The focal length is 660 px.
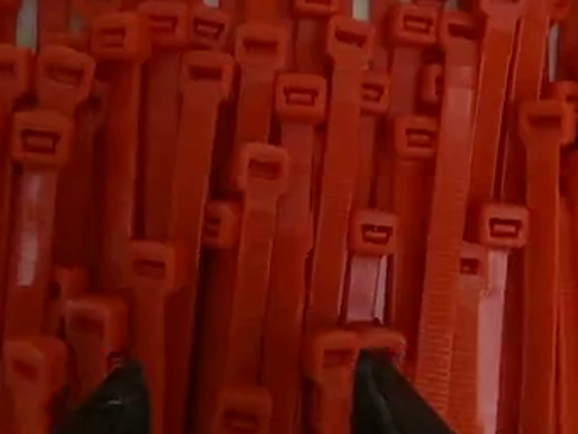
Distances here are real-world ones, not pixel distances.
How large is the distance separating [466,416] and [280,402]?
0.034 meters

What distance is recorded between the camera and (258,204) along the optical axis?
0.114 metres

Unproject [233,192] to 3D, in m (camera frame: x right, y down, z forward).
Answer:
(-0.010, -0.004, 0.117)

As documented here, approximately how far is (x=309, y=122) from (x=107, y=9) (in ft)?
0.141

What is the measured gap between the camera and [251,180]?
11.3 centimetres

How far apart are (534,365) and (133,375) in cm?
7.5

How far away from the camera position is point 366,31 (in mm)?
124

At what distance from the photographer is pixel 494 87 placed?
0.413ft

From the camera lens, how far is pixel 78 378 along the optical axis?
108 millimetres

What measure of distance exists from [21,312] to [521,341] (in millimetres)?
88

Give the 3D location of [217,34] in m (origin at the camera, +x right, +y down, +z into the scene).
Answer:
(-0.013, -0.034, 0.121)

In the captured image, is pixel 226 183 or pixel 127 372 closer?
pixel 127 372

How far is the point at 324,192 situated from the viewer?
12.0cm

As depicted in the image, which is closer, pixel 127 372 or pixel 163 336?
pixel 127 372

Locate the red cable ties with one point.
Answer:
(253, 163)

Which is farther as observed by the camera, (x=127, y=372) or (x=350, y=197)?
(x=350, y=197)

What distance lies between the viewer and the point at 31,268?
10.5 centimetres

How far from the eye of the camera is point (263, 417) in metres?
0.111
